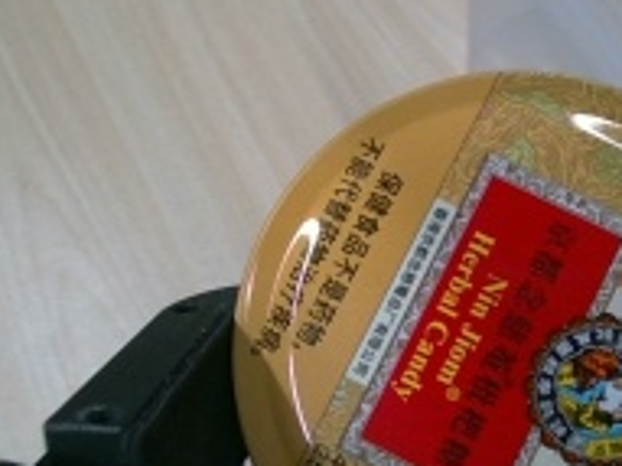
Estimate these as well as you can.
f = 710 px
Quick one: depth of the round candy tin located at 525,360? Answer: Depth: 7.7 cm.
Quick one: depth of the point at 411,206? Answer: Depth: 8.3 cm.
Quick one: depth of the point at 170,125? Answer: Depth: 27.1 cm.
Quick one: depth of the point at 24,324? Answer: Depth: 25.1 cm.
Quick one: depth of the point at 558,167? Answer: Depth: 8.0 cm.
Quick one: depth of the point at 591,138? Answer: Depth: 8.0 cm.
